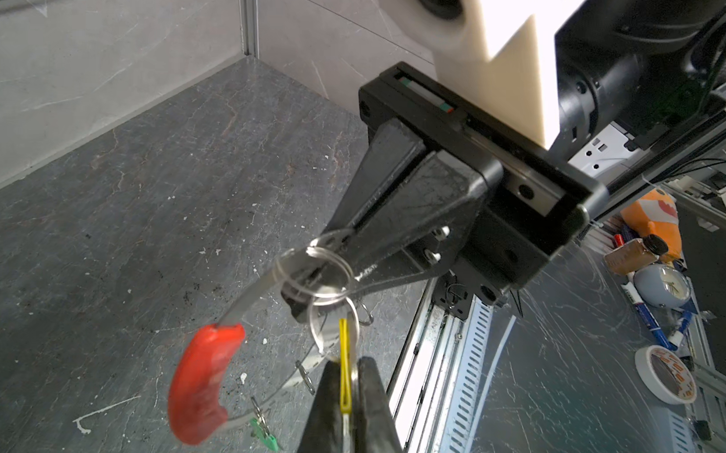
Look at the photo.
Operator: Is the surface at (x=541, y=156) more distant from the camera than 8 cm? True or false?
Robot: True.
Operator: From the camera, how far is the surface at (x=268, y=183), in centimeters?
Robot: Approx. 60.8 cm.
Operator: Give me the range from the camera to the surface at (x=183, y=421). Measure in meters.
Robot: Approx. 0.109 m.
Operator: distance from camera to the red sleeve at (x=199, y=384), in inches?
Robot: Approx. 3.9 in.
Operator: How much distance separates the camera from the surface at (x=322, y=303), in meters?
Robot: Approx. 0.110 m.
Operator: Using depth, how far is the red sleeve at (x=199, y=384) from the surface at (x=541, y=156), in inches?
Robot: Approx. 5.4 in.
